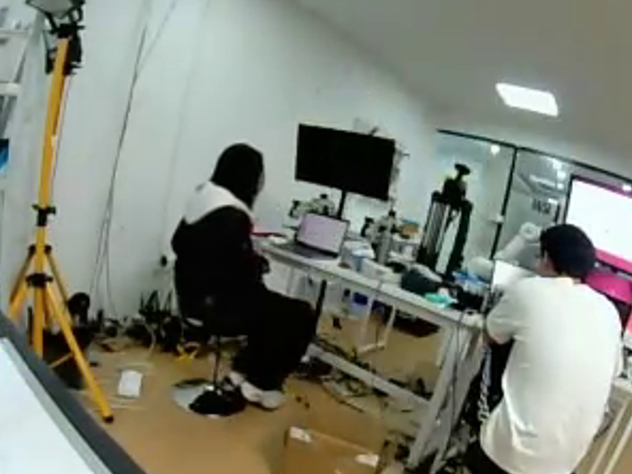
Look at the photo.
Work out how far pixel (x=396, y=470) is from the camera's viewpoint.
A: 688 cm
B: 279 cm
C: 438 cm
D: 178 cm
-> D: 178 cm
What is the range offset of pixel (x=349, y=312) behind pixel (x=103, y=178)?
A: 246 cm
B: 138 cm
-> B: 138 cm
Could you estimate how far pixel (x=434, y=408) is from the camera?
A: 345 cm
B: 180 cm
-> B: 180 cm
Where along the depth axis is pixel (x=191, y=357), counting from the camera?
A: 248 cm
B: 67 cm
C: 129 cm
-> A: 248 cm
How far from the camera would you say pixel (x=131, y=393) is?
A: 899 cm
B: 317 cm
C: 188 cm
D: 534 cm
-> C: 188 cm
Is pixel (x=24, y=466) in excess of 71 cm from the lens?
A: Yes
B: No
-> B: No
